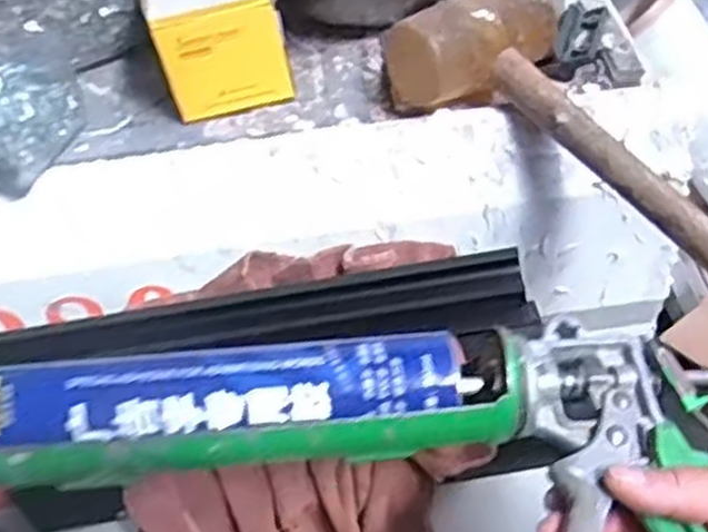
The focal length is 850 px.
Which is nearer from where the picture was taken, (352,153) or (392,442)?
(392,442)

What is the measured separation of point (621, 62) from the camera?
59.8 cm

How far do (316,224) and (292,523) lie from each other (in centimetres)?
20.8

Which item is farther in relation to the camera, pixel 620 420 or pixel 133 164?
pixel 133 164

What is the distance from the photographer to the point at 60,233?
621mm

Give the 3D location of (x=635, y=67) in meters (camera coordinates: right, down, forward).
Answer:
(0.198, -0.138, 0.592)

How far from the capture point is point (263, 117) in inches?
24.29

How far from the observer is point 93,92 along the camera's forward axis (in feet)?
2.20

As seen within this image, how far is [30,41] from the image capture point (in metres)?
0.65

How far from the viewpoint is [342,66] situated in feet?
2.15

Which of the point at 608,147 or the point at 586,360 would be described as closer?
the point at 586,360

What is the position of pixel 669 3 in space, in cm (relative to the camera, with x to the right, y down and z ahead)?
(39.4, -32.2, 105.4)

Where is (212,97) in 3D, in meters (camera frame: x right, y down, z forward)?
(-0.092, -0.111, 0.608)

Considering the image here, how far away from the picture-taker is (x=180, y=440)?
1.150ft

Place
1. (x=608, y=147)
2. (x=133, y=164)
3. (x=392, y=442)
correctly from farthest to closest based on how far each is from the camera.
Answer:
1. (x=133, y=164)
2. (x=608, y=147)
3. (x=392, y=442)

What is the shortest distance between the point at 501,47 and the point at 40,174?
12.49 inches

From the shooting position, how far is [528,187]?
0.60 m

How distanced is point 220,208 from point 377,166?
0.11 meters

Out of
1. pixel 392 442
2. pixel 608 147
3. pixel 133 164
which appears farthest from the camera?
pixel 133 164

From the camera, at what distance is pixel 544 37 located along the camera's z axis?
60.2 cm

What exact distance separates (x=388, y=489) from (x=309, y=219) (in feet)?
0.65

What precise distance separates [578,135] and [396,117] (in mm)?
133

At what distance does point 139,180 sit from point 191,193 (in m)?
0.03
